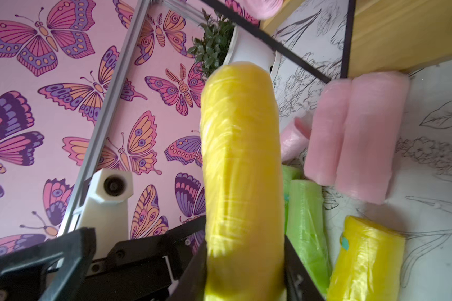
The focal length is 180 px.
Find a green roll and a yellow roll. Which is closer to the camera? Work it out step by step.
Green roll: at (304, 231), depth ≈ 24.4 cm
Yellow roll: at (239, 123), depth ≈ 8.2 cm
Depths: 8.2 < 24.4
Closer to the camera: yellow roll
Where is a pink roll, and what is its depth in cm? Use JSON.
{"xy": [379, 89], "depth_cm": 20.0}
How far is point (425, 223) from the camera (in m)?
0.177
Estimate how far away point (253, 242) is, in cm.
7.3
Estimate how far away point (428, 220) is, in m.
0.176
